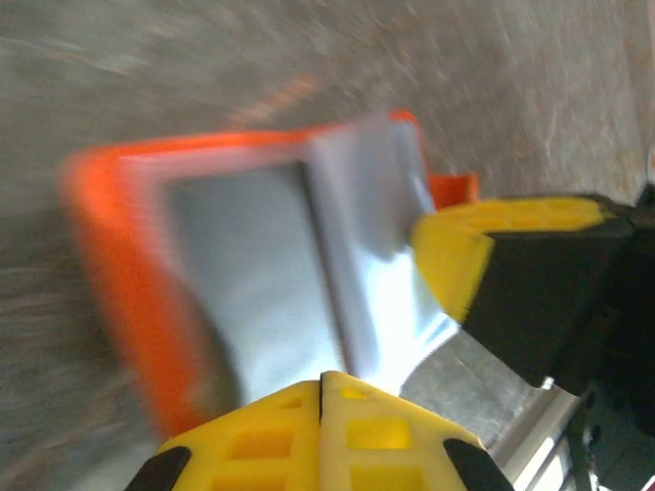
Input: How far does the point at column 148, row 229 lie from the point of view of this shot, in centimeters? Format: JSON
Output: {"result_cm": 10.1}
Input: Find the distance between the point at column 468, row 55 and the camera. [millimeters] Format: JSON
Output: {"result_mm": 208}
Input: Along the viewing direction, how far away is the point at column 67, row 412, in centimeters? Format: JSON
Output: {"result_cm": 9.3}
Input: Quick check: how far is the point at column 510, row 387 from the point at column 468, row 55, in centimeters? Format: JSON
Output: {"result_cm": 18.2}
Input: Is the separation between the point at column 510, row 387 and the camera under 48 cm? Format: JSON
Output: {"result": true}
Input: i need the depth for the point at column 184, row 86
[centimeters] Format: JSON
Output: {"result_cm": 11.3}
